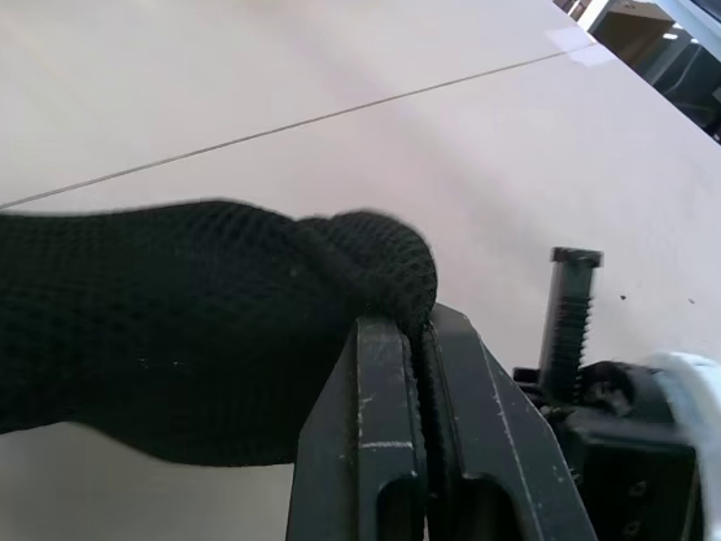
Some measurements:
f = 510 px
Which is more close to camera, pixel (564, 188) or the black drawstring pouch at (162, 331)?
the black drawstring pouch at (162, 331)
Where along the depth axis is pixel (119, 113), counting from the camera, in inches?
8.9 inches
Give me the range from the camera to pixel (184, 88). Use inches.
9.9 inches
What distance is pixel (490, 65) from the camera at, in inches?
16.1 inches
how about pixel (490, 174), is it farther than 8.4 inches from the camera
yes
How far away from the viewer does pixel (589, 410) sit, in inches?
4.4 inches
